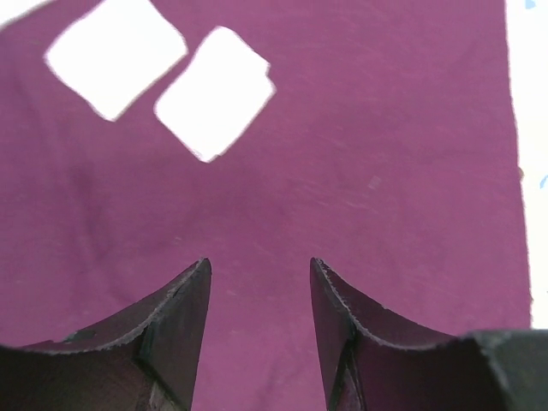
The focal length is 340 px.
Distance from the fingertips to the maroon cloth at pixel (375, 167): 4.9 in.
